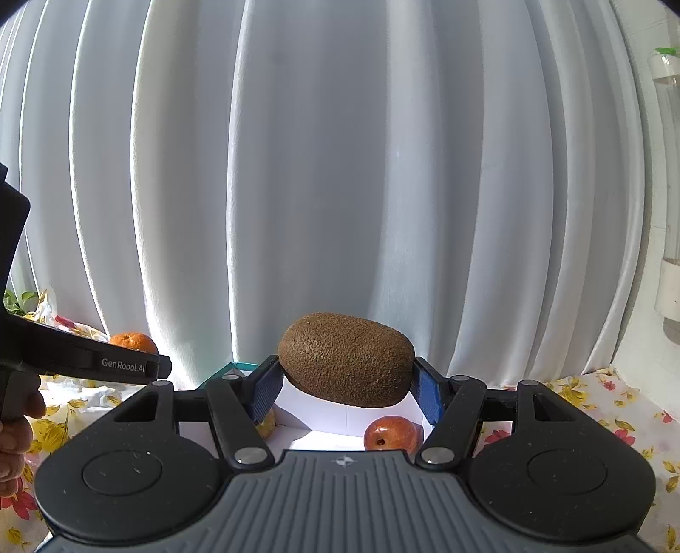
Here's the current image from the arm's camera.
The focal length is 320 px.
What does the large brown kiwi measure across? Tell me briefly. Close to 3.6 cm.
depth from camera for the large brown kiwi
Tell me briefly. It's about 11.8 cm away.
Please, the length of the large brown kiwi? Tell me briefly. I'd put the large brown kiwi at 5.5 cm.
